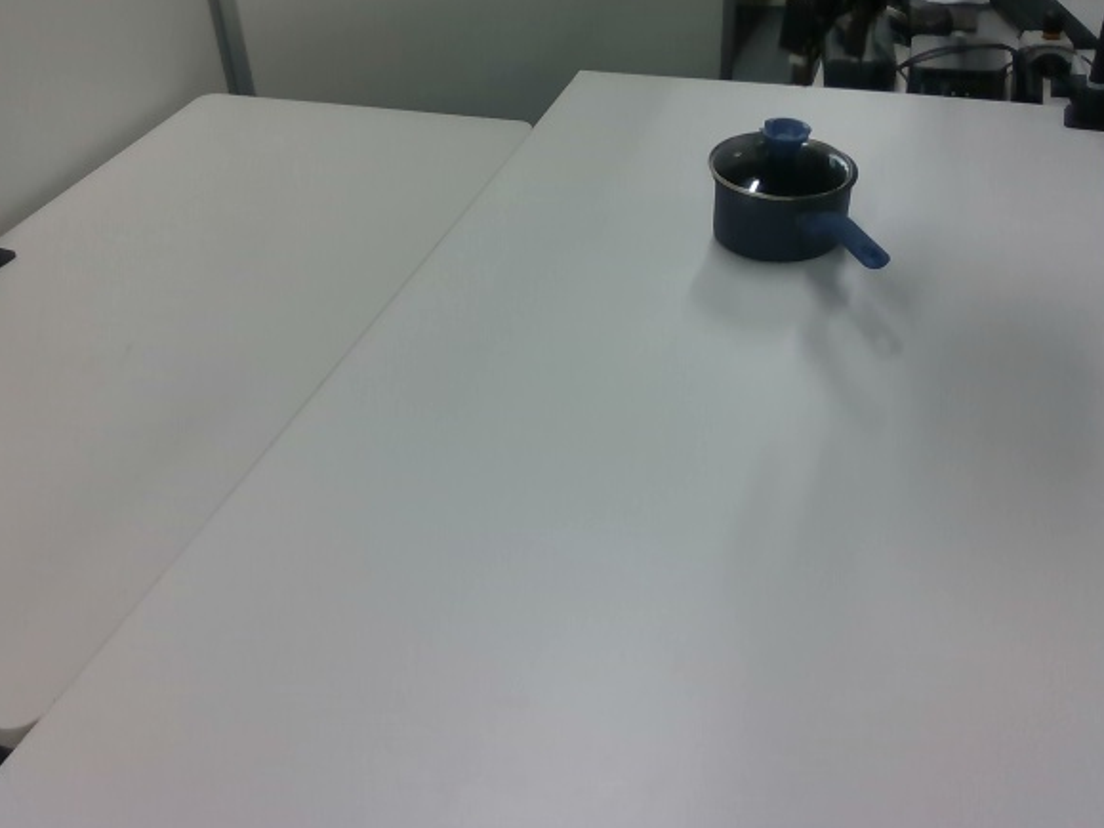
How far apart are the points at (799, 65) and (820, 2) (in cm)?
6.6
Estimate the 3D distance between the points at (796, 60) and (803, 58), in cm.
1.1
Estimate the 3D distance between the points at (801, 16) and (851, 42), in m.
0.134
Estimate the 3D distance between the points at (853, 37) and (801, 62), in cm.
10.1
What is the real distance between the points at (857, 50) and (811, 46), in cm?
10.6
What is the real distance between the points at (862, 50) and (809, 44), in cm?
10.6
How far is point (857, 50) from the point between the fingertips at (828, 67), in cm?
4.5
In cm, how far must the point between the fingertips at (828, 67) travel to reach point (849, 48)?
4.5
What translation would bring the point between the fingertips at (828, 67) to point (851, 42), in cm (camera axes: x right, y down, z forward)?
2.9, -3.2, 1.6
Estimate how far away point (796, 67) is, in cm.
122.5
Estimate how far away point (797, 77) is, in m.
1.229
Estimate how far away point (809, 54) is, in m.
1.212
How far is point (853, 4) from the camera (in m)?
1.216
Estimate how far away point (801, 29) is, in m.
1.177
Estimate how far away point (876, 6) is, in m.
1.254
